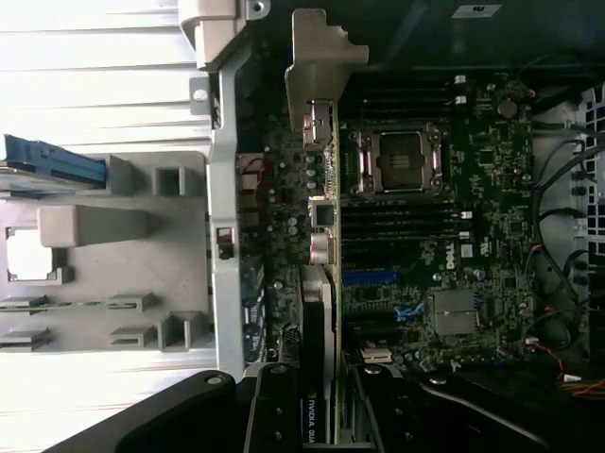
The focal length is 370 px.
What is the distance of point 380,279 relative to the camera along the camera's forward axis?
1.249 ft

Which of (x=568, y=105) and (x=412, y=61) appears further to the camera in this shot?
(x=568, y=105)

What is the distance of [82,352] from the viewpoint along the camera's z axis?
1.267ft

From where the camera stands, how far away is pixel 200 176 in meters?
0.39

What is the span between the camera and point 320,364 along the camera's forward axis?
5.30 inches

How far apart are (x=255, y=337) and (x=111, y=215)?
6.13 inches

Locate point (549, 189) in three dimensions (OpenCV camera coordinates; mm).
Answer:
(268, -45, 399)

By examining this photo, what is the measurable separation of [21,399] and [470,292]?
1.591 feet

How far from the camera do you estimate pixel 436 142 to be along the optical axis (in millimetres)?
378

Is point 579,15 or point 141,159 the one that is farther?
point 141,159

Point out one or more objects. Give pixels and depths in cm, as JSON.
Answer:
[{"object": "gpu", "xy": [325, 282], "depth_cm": 14.1}, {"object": "CPU socket", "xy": [395, 159], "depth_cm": 37.8}]

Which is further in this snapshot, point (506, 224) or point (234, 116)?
point (506, 224)

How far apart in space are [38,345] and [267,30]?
1.209 feet

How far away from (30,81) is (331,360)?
0.43 m

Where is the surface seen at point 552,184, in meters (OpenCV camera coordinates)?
(0.272, -0.050, 0.399)

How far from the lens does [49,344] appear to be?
1.253ft

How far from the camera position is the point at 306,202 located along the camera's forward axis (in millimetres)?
378

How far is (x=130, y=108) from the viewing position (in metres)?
0.39
